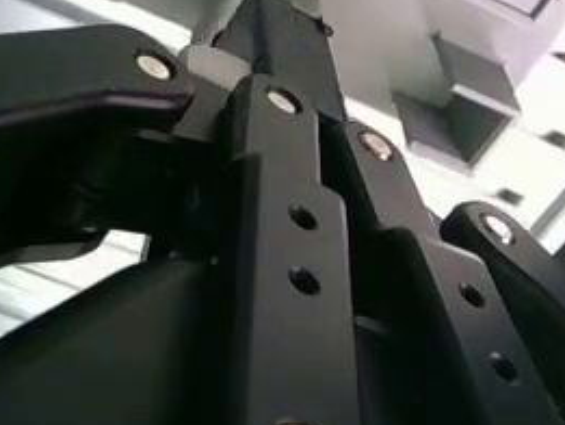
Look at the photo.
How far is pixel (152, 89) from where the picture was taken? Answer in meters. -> Roughly 0.110 m
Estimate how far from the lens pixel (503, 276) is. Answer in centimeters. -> Roughly 12.0 cm
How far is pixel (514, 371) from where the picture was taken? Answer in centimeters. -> Roughly 9.2 cm
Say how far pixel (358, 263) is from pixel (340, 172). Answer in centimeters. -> Roughly 1.7 cm
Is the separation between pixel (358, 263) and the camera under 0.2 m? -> Yep
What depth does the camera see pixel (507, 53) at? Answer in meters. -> Roughly 0.380 m
